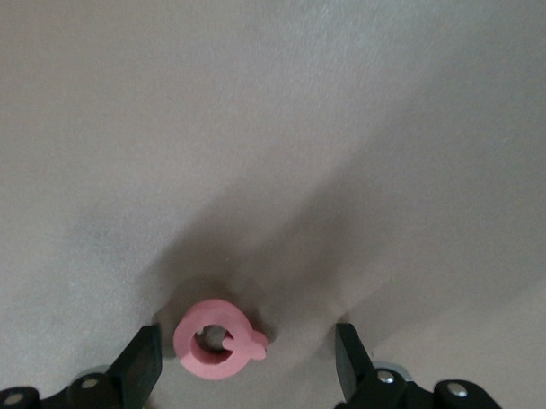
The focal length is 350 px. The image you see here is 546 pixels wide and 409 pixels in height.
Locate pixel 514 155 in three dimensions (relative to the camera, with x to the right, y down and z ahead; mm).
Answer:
(94, -19, 135)

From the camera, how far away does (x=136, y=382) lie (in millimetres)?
123

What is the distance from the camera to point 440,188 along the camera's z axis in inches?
5.43

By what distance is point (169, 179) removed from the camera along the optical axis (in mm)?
139

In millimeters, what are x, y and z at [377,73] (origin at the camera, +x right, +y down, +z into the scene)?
(39, -49, 131)

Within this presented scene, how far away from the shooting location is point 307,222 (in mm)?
141

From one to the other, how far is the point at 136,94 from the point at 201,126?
2.8cm

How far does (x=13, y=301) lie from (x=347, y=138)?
15.9 centimetres

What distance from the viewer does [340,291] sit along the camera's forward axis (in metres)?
0.146

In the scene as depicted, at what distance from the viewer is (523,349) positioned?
150mm

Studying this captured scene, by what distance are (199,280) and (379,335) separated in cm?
8.1

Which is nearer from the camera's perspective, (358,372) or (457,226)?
(358,372)

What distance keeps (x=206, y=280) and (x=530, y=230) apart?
5.28 inches

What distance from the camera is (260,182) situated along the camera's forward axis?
0.455 ft

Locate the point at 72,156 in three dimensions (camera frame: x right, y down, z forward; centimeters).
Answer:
(-8.1, -1.9, 13.9)

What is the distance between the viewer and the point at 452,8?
0.127 meters

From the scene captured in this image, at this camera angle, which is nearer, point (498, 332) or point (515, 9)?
point (515, 9)

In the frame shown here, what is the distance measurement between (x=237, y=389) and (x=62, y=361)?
8.1 cm

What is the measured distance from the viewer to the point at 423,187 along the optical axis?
13.8cm

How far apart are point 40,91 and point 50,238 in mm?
59
